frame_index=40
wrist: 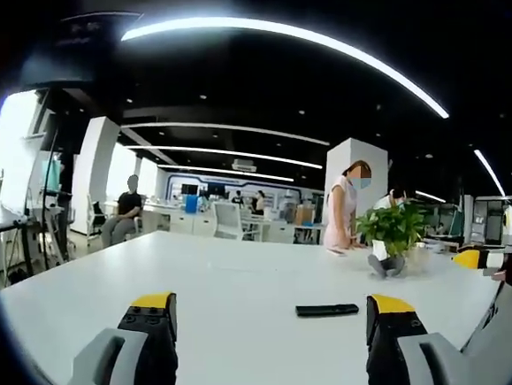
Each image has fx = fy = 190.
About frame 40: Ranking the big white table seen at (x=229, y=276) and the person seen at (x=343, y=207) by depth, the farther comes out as the person.
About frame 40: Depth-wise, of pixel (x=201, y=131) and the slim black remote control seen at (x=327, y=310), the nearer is the slim black remote control seen at (x=327, y=310).
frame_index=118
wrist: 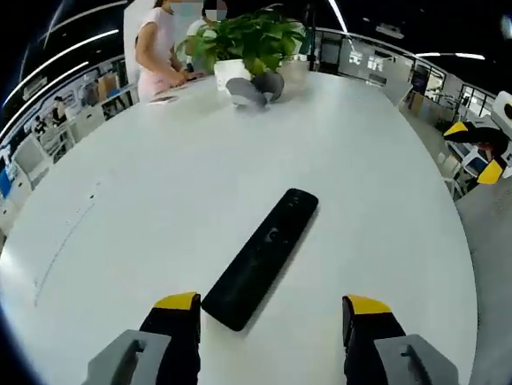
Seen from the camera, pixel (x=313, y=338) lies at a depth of 10.6 centimetres.
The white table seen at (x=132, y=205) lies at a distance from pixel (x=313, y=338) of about 25.9 centimetres.
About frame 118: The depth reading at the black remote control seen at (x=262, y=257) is 14.9 centimetres.
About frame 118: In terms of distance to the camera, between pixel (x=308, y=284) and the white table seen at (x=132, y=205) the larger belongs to the white table seen at (x=132, y=205).
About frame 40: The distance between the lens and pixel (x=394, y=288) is 42.9 centimetres.
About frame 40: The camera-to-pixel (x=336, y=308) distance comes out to 33.7 centimetres.
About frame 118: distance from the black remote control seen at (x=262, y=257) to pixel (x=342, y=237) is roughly 8.7 centimetres
